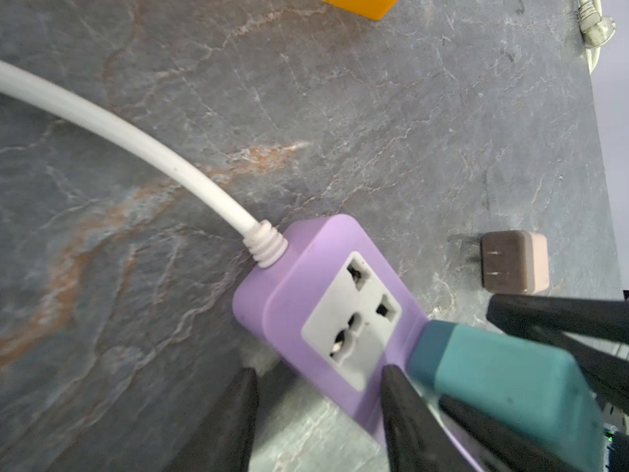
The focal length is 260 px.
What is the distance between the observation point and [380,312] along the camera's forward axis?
10.3cm

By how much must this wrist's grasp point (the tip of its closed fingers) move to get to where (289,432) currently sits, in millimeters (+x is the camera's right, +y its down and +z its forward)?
(-10, 27, 17)

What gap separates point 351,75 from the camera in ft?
0.458

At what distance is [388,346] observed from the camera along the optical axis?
0.101 meters

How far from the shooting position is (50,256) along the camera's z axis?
76 millimetres

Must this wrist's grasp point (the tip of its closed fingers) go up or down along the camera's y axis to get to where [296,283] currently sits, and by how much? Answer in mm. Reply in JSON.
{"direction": "up", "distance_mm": 36}

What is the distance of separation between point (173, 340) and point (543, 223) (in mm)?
322

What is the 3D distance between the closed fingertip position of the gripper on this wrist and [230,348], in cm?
3.3

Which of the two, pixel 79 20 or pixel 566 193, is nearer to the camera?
pixel 79 20

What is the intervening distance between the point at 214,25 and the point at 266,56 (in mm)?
22

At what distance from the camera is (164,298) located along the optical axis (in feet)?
0.298

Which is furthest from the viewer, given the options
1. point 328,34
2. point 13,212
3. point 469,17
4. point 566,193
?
point 566,193

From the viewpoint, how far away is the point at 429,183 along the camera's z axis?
16.9 cm

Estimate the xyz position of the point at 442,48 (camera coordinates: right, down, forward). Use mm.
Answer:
(89, -122, 184)

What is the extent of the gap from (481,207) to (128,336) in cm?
22.4

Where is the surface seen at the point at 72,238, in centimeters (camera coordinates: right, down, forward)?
(-7.2, 0.1, 7.9)

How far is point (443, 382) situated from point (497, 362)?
18mm

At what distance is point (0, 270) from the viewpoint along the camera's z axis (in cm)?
7.1

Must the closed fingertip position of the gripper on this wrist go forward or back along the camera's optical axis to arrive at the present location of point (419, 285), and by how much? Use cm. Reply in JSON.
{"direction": "forward", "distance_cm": 6.4}

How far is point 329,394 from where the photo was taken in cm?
8.7

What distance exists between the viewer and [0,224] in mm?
72

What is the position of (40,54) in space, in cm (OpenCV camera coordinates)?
(-8.1, -5.0, 7.7)

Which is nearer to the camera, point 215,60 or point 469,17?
point 215,60

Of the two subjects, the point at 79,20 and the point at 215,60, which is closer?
the point at 79,20

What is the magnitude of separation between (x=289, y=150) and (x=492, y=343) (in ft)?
0.335

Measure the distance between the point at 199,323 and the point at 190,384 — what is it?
19 millimetres

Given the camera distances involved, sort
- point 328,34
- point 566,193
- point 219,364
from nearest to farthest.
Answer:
point 219,364 < point 328,34 < point 566,193
